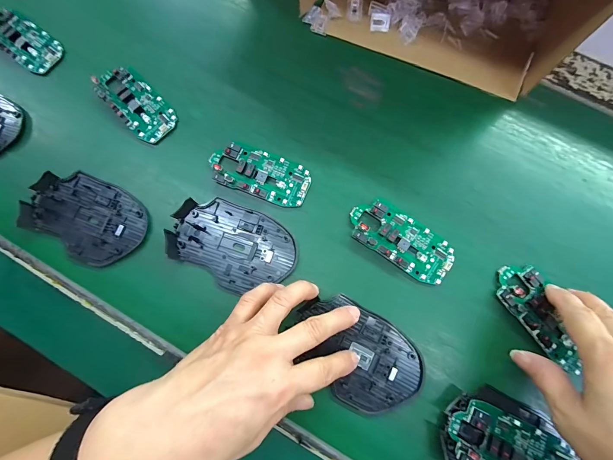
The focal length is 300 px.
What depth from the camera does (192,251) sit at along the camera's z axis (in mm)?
282

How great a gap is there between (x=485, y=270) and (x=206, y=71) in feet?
1.126

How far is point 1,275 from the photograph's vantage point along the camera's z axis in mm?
272

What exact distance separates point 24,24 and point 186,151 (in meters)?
0.229

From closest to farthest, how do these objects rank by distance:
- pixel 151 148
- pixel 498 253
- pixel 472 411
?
pixel 472 411 < pixel 498 253 < pixel 151 148

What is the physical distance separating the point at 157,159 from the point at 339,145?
18.3cm

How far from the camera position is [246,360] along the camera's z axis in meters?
0.193

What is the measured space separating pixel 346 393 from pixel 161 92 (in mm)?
340

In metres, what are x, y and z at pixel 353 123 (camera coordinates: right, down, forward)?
(0.047, -0.108, 0.308)

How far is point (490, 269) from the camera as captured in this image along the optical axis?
27.3cm

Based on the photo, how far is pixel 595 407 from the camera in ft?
0.586

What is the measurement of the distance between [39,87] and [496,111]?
47.0 cm

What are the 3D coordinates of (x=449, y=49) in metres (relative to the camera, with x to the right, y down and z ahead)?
(0.147, -0.186, 0.312)

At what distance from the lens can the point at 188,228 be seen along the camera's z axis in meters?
0.285

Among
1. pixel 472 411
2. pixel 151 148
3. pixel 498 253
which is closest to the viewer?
pixel 472 411

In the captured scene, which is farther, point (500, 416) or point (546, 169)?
point (546, 169)

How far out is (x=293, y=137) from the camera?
30.6 centimetres

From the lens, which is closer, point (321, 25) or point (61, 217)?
point (61, 217)

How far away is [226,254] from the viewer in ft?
0.922

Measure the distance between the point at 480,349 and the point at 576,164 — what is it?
0.651 ft

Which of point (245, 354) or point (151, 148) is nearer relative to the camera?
point (245, 354)

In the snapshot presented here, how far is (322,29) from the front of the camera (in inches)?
12.63

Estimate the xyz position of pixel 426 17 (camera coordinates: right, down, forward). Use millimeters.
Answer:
(124, -221, 315)
